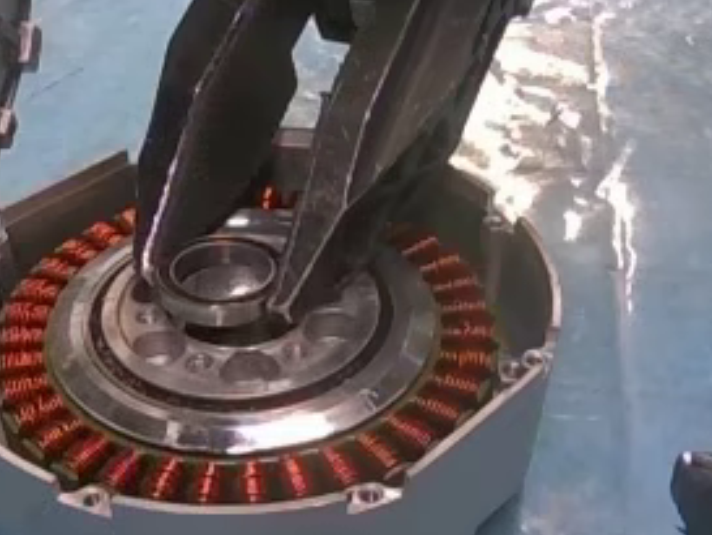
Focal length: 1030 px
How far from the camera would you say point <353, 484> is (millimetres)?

130 mm.

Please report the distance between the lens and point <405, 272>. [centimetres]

16.4 cm.

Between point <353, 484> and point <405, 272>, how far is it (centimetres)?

4.4 cm.

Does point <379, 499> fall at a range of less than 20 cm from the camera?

Yep.

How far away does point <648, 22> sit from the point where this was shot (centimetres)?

31.0 cm.

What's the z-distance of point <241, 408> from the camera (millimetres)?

139 mm.

